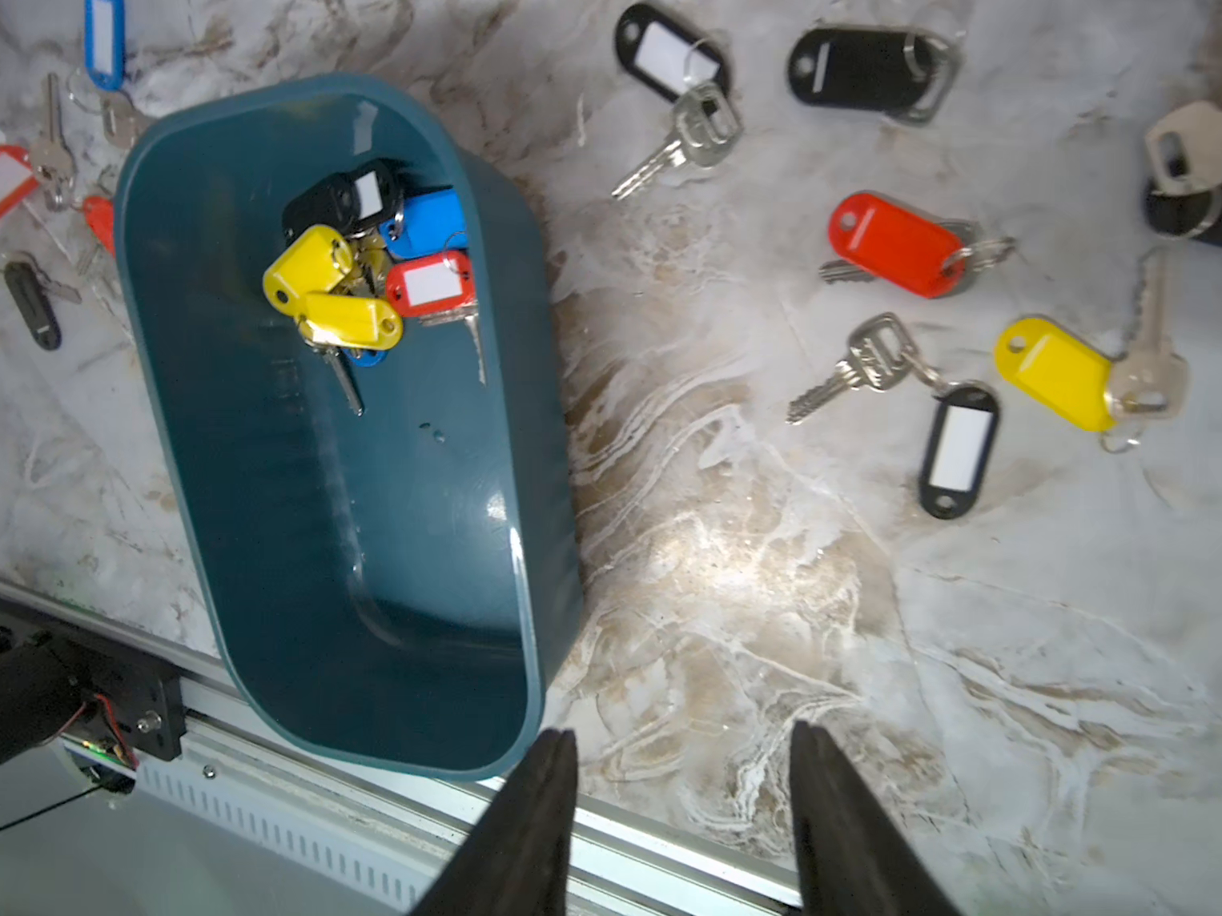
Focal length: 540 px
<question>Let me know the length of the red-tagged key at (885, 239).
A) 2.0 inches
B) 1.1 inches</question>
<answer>A</answer>
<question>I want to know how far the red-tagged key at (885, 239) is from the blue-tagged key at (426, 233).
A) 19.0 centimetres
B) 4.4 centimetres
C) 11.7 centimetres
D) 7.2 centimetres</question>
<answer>A</answer>
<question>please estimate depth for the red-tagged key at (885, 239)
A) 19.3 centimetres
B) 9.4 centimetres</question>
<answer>A</answer>
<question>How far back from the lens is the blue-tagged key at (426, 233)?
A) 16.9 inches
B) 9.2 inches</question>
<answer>B</answer>
